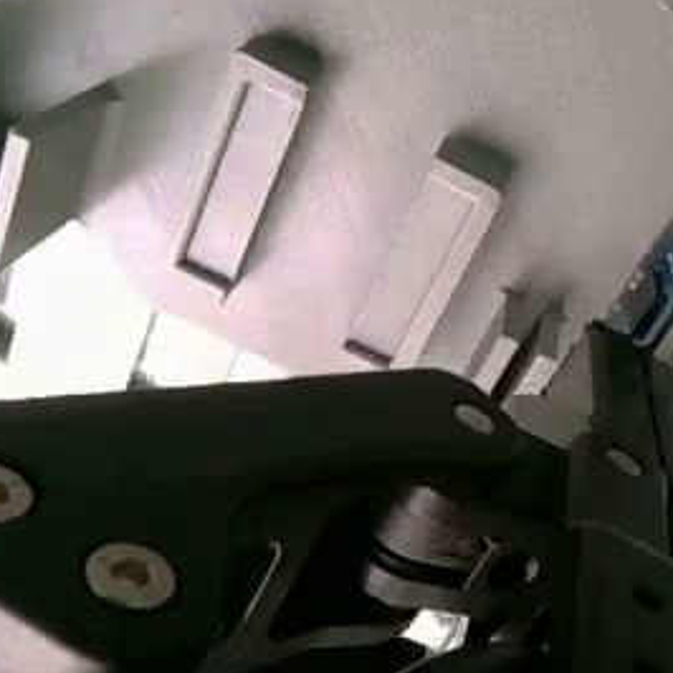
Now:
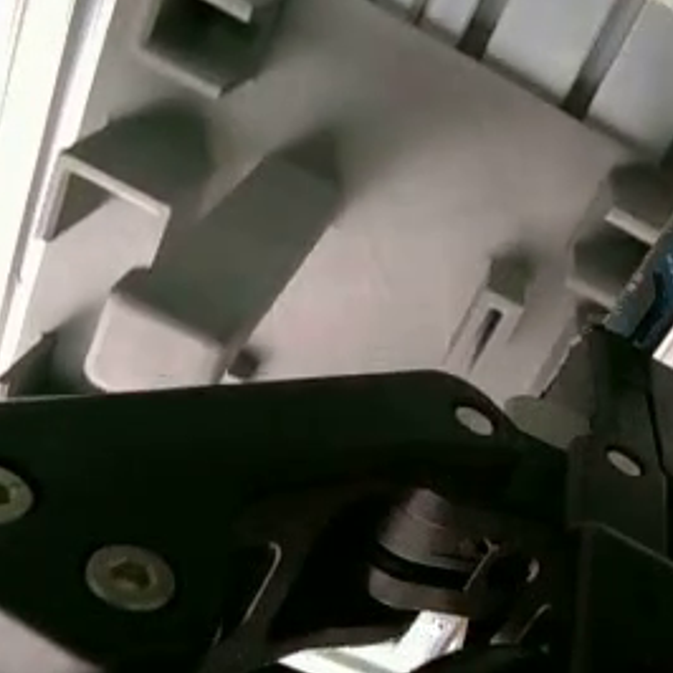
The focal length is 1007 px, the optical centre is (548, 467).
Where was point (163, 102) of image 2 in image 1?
out of view
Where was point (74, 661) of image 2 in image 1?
on the gripper
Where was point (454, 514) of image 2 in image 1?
moved
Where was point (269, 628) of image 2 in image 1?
on the gripper
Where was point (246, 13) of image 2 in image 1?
out of view
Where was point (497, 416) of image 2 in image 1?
on the gripper
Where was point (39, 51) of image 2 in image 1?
out of view
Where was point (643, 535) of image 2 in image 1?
on the gripper
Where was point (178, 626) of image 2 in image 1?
on the gripper
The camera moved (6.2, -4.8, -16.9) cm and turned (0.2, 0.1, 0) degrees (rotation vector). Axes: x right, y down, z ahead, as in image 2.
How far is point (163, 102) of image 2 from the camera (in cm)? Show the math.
Same point in image 1: out of view, so can't triangulate
Depth ≈ 33.9 cm
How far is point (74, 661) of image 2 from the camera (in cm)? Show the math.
Same point in image 1: it moves with the camera, so can't triangulate
Depth ≈ 6.9 cm
